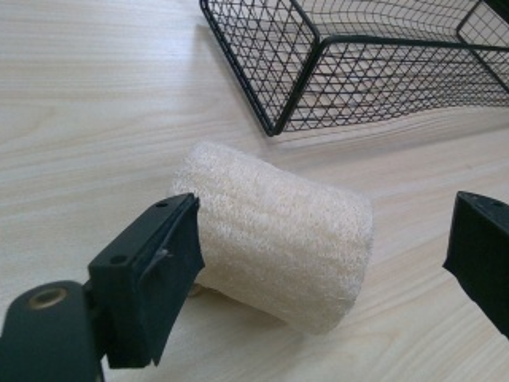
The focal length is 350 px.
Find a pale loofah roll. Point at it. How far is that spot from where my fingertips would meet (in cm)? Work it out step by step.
Where the fingertips would meet: at (320, 214), depth ≈ 11.4 cm
Pale loofah roll: at (287, 226), depth ≈ 12.3 cm
Forward = object depth - fingertip depth = 12.3 - 11.4 = 0.9 cm
Right of the fingertips ≈ -1.1 cm
Down from the fingertips ≈ 0.5 cm
Total distance = √(forward² + right² + down²) = √(0.9² + (-1.1)² + 0.5²) = 1.5 cm
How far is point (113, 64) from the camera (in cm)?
21.9
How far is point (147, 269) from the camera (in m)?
0.067
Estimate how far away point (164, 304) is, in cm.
7.5
